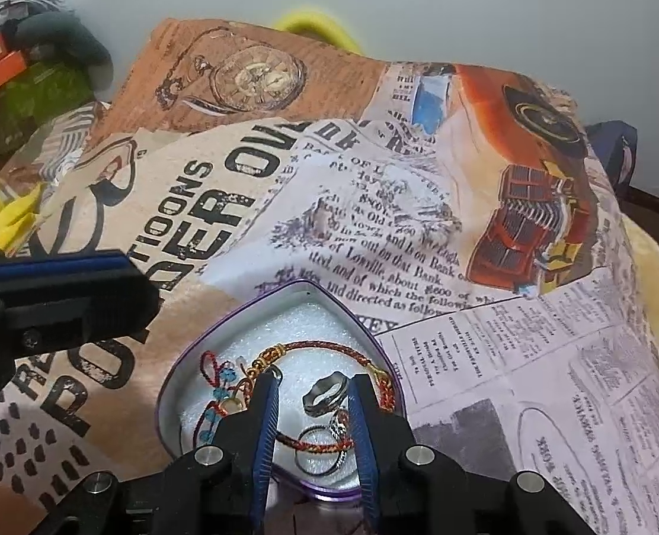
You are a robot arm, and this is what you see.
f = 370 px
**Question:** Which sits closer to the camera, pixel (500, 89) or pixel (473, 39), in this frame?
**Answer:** pixel (500, 89)

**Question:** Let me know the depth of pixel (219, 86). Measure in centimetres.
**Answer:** 43.2 cm

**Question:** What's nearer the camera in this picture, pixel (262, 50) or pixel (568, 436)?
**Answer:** pixel (568, 436)

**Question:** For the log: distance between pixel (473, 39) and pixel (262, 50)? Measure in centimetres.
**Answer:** 91.7 cm

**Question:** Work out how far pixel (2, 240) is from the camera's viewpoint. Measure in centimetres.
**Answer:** 35.6 cm

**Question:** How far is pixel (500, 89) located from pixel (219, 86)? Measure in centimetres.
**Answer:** 41.6 cm

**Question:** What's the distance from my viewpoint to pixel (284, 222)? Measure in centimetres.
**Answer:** 21.9 cm

